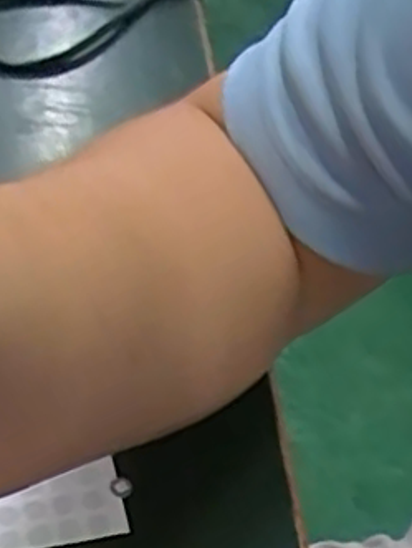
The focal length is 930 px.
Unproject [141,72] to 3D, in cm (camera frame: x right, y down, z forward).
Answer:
(-4.0, -12.5, 61.5)

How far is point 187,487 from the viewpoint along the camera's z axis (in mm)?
333

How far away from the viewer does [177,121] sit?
32.2cm

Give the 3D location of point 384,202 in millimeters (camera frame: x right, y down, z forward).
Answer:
(56, -22, 292)

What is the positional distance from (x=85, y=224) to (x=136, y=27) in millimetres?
416

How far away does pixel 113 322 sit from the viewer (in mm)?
215

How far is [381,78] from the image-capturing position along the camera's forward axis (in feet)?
0.889

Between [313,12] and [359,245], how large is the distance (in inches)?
2.82

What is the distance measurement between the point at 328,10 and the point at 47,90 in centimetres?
29.2

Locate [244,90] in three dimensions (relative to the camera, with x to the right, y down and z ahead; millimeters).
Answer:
(13, -59, 315)

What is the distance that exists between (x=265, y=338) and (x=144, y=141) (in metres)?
0.072

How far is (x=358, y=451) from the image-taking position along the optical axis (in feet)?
4.411

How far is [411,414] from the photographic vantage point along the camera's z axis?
1.393m

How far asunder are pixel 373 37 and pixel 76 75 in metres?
0.324

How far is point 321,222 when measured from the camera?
0.981ft

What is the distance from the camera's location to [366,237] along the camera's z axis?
30.2 centimetres

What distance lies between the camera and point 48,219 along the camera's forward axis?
20.9 centimetres

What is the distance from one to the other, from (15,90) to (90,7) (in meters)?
0.124
